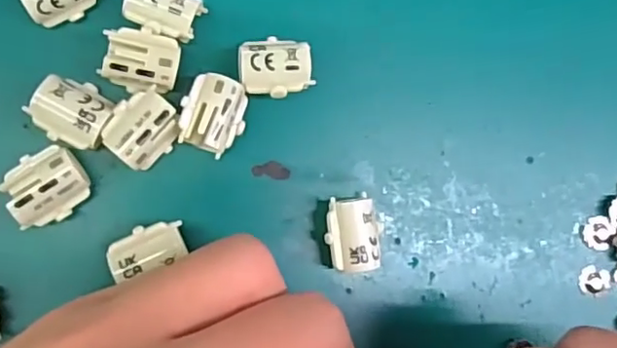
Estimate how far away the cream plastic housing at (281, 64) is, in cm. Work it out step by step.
Edge pixels: (238, 67), (312, 67)
Real span ≈ 2.3 cm
Span in the image = 312 - 238 = 74 px
Focal length ≈ 610 px
Depth = focal length × real span / span in the image = 610 × 2.3 / 74 = 19.0 cm
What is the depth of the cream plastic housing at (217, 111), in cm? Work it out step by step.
Edge pixels: (216, 73), (216, 159)
Real span ≈ 2.6 cm
Span in the image = 159 - 73 = 86 px
Depth = focal length × real span / span in the image = 610 × 2.6 / 86 = 18.4 cm
